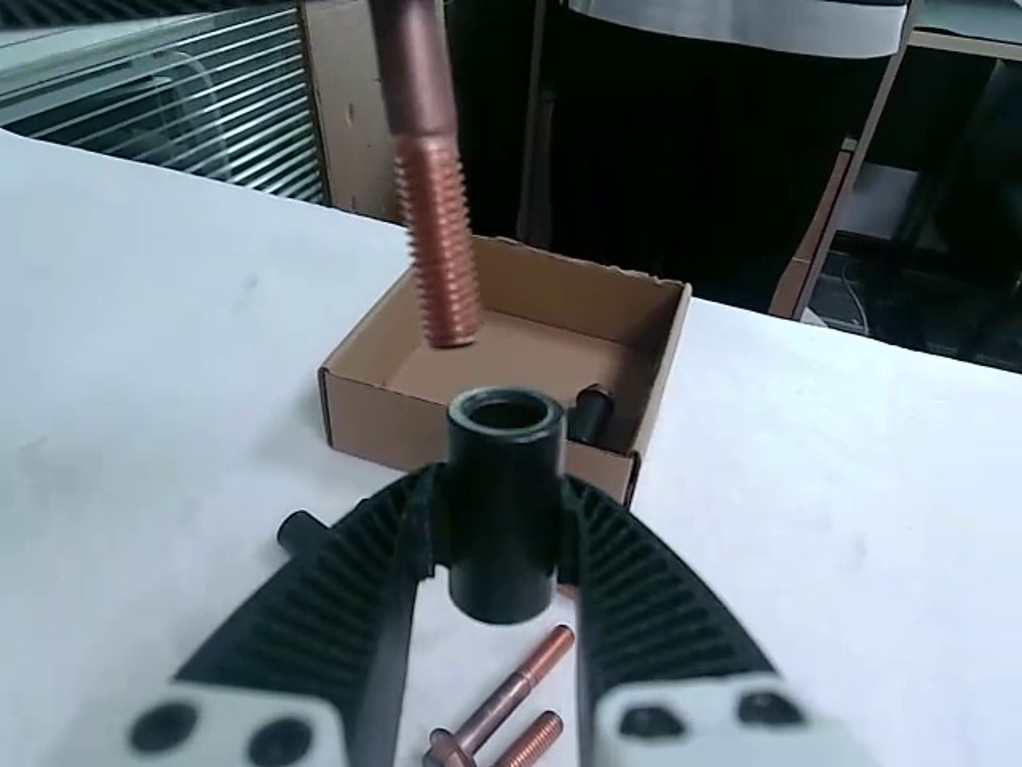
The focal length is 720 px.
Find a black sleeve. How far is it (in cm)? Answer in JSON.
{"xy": [507, 480], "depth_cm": 12.4}
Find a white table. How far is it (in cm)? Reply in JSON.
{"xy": [144, 400], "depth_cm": 38.0}
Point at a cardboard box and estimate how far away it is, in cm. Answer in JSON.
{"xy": [400, 408], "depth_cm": 32.8}
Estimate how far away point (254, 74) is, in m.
1.01
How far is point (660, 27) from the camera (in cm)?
78.5
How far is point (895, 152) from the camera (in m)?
1.62
